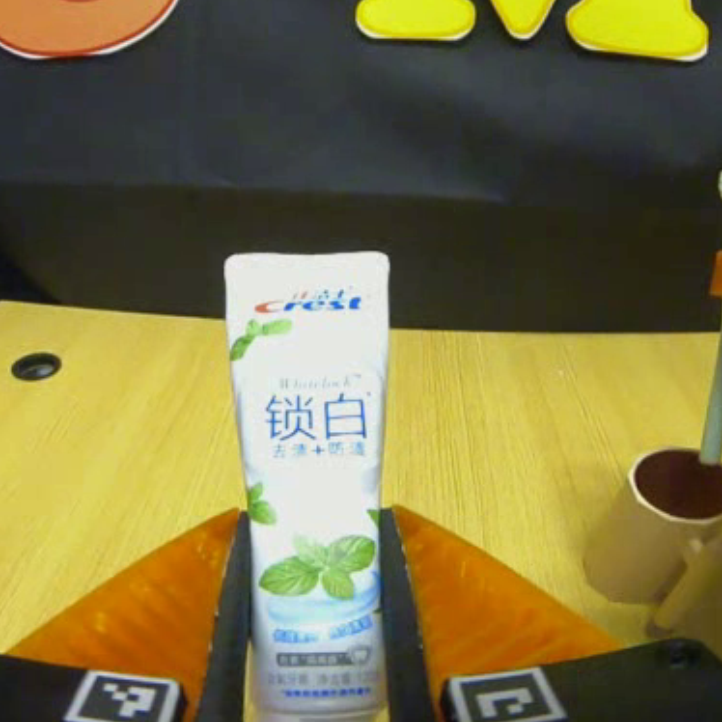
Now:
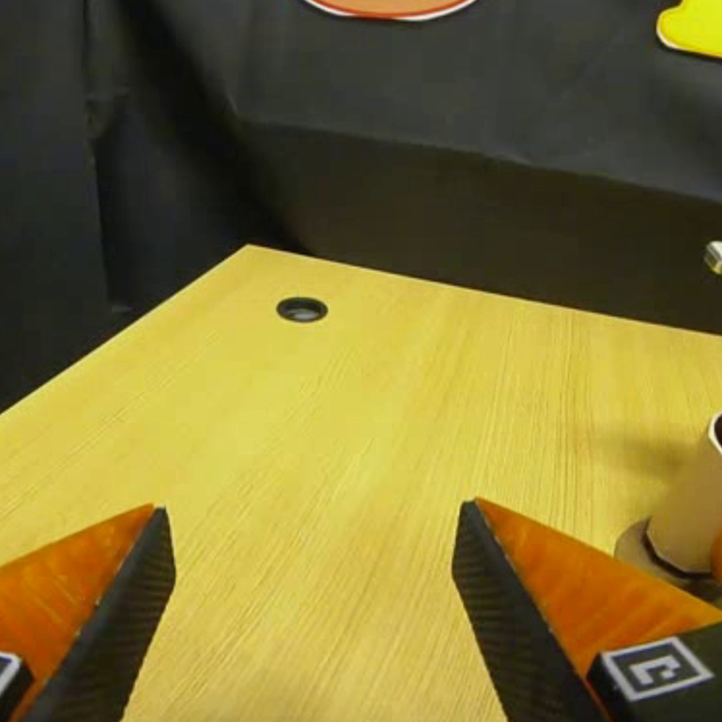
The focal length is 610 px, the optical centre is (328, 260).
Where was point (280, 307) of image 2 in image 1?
[16, 367]
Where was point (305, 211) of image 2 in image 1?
[37, 262]
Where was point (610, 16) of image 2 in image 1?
[307, 14]
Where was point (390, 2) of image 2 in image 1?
[81, 37]
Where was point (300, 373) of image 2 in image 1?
[24, 434]
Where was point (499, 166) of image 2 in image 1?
[205, 191]
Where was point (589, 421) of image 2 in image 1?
hidden
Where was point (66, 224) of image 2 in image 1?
out of view
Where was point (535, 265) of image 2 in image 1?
hidden
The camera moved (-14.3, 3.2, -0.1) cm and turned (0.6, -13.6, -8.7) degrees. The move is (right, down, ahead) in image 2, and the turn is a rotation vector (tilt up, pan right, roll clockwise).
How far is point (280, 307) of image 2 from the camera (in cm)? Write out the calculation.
Same point in image 1: (16, 367)
Lens distortion: too large to triangulate
Depth ≈ 56.7 cm
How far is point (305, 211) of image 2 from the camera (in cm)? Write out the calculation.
Same point in image 1: (37, 262)
Lens distortion: too large to triangulate
Depth ≈ 69.8 cm
